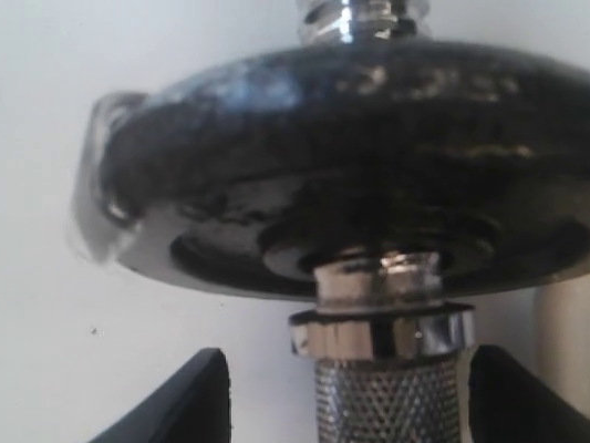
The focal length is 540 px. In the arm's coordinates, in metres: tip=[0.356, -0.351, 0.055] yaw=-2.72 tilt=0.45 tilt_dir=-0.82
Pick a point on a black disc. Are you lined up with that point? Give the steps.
Black disc: at (208, 171)
Spot straight below the gripper: (348, 386)
Error right in the image ≈ -0.006 m
Error up in the image ≈ 0.036 m
Image right, in the arm's axes = (cos(yaw), sin(yaw)) = (cos(-2.72), sin(-2.72)) = (-0.912, -0.409)
Image up, in the arm's axes = (-sin(yaw), cos(yaw)) = (0.409, -0.912)
Move = error right · image right + error up · image up = -0.006 · (-0.912, -0.409) + 0.036 · (0.409, -0.912) = (0.020, -0.030) m
New position = tip + move = (0.356, -0.351) + (0.020, -0.030) = (0.376, -0.381) m
Length of the move = √(0.020² + (-0.030)²) = 0.036 m
Lined up (within 0.02 m)? 0.036 ≥ 0.02, so no
